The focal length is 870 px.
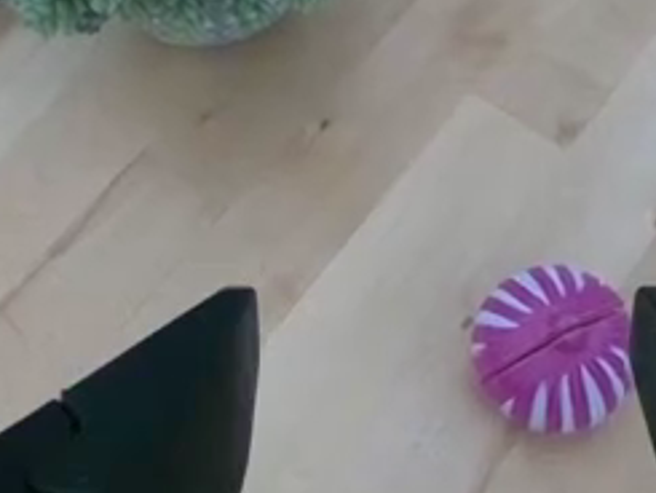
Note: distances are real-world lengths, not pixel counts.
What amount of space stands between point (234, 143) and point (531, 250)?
12.7 centimetres

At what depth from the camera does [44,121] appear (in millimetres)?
371

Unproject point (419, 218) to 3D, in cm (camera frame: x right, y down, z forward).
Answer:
(3.6, -1.1, 33.5)

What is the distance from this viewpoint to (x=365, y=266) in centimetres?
33.1

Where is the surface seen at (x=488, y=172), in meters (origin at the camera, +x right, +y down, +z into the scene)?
(0.064, -0.029, 0.340)

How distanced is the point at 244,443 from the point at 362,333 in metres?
0.224

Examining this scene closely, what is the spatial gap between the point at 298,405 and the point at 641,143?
0.550ft

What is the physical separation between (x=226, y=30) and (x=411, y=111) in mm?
84

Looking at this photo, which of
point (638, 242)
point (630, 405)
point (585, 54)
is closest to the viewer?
point (630, 405)

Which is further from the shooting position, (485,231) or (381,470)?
(485,231)

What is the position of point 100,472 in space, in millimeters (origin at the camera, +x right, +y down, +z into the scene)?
(-16, 16, 64)

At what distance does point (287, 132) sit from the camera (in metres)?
0.356

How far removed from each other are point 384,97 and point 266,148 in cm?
5.3

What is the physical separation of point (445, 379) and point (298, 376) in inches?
2.08

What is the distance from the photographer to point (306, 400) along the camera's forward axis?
0.314 meters

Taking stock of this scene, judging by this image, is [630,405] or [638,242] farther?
[638,242]

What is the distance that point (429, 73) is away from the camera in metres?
0.359

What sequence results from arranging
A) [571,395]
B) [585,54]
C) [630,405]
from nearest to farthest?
1. [571,395]
2. [630,405]
3. [585,54]

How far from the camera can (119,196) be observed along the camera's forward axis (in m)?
0.353

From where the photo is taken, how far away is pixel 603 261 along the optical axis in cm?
32.1

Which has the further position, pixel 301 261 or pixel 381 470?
pixel 301 261

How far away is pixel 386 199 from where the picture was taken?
34.0 centimetres

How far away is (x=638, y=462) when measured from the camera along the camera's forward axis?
0.294 m
